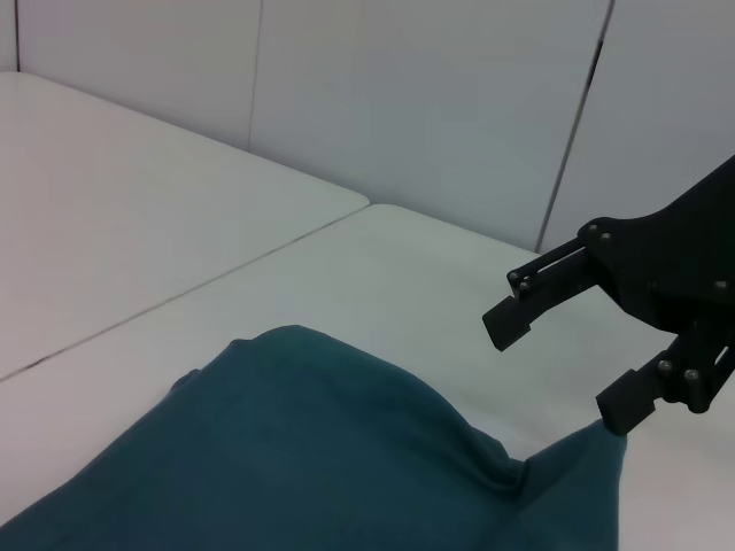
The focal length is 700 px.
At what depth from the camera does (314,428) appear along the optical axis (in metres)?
0.404

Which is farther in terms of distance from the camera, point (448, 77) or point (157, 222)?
point (448, 77)

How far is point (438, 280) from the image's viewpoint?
0.629 metres

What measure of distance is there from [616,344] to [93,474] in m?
0.415

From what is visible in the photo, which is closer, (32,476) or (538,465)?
(32,476)

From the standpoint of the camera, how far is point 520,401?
476 millimetres

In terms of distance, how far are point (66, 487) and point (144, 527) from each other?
4.5cm

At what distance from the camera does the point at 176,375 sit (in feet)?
1.407

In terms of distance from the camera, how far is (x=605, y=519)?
369 mm

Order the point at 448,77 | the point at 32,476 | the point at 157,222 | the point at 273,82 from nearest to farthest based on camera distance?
1. the point at 32,476
2. the point at 157,222
3. the point at 448,77
4. the point at 273,82

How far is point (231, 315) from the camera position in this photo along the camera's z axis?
50.6cm

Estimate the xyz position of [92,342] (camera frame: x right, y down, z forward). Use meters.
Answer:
(-0.168, 0.040, 0.444)

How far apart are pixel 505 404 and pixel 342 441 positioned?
0.421 ft

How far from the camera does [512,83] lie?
0.708m

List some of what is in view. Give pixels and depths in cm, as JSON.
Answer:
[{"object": "white wall", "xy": [458, 92], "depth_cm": 73.4}, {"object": "shirt", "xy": [286, 460], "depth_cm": 37.7}]

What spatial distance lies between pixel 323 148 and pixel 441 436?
493 mm

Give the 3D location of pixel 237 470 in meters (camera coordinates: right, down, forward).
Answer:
(-0.064, 0.099, 0.364)

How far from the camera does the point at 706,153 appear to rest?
0.652 m
